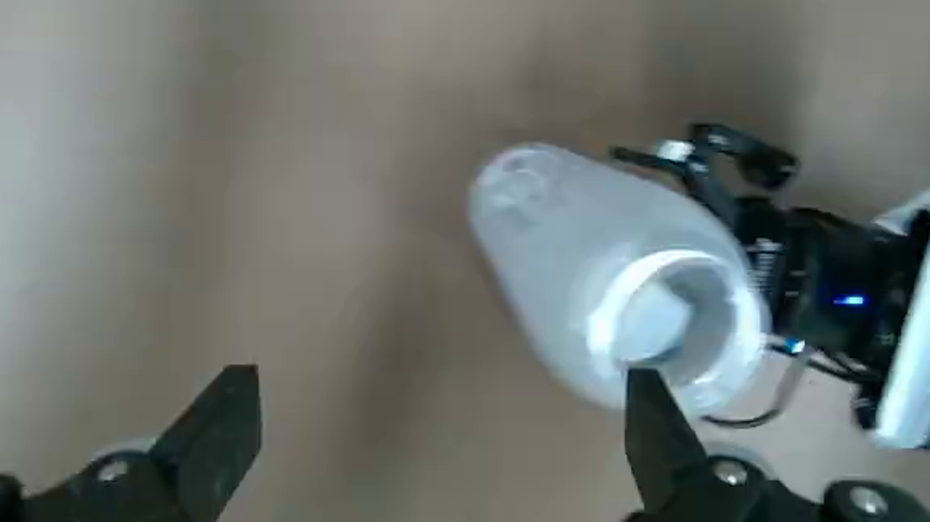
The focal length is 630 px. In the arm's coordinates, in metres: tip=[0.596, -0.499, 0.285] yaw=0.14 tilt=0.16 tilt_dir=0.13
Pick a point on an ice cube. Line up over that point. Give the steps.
Ice cube: pixel (657, 323)
Where the gripper would land: (408, 194)
Offset right in the picture ≈ 0.107 m
Offset up in the picture ≈ -0.035 m
Picture right, in the arm's axes = (cos(yaw), sin(yaw)) = (cos(0.14), sin(0.14)) = (0.990, 0.140)
Picture up, in the arm's axes = (-sin(yaw), cos(yaw)) = (-0.140, 0.990)
Move = offset right × picture right + offset up × picture up = 0.107 × (0.990, 0.140) + (-0.035) × (-0.140, 0.990) = (0.111, -0.020) m
Target = tip + move = (0.596, -0.499) + (0.111, -0.020) = (0.707, -0.519) m
Distance to move = √(0.111² + (-0.020)²) = 0.113 m
Lined up already (within 0.02 m)? 0.113 ≥ 0.02, so no
